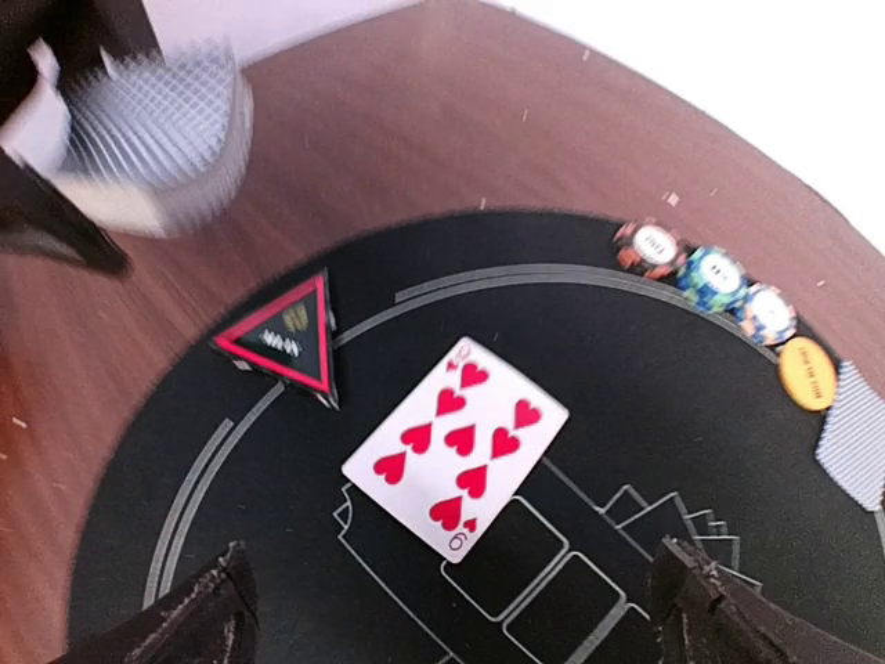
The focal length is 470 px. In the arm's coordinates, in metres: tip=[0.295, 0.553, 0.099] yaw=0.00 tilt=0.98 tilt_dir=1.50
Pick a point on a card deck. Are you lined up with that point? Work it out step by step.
Card deck: at (444, 464)
Spot straight below the gripper: (436, 584)
Offset right in the image ≈ 0.004 m
Offset up in the image ≈ 0.051 m
Image right, in the arm's axes = (cos(yaw), sin(yaw)) = (cos(0.00), sin(0.00)) = (1.000, 0.000)
Image up, in the arm's axes = (-sin(yaw), cos(yaw)) = (0.000, 1.000)
Move = offset right × image right + offset up × image up = 0.004 × (1.000, 0.000) + 0.051 × (0.000, 1.000) = (0.004, 0.051) m
New position = tip + move = (0.295, 0.553) + (0.004, 0.051) = (0.299, 0.604) m
Length of the move = √(0.004² + 0.051²) = 0.051 m
Lined up (within 0.02 m)? 0.051 ≥ 0.02, so no
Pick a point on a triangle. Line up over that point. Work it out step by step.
Triangle: at (284, 339)
Spot straight below the gripper: (436, 584)
Offset right in the image ≈ -0.069 m
Offset up in the image ≈ 0.102 m
Image right, in the arm's axes = (cos(yaw), sin(yaw)) = (cos(0.00), sin(0.00)) = (1.000, 0.000)
Image up, in the arm's axes = (-sin(yaw), cos(yaw)) = (0.000, 1.000)
Move = offset right × image right + offset up × image up = -0.069 × (1.000, 0.000) + 0.102 × (0.000, 1.000) = (-0.069, 0.102) m
New position = tip + move = (0.295, 0.553) + (-0.069, 0.102) = (0.226, 0.655) m
Length of the move = √((-0.069)² + 0.102²) = 0.123 m
Lined up before moving (within 0.02 m)? 0.123 ≥ 0.02, so no
